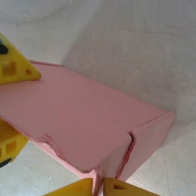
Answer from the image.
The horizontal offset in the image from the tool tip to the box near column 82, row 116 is 0.8 cm left.
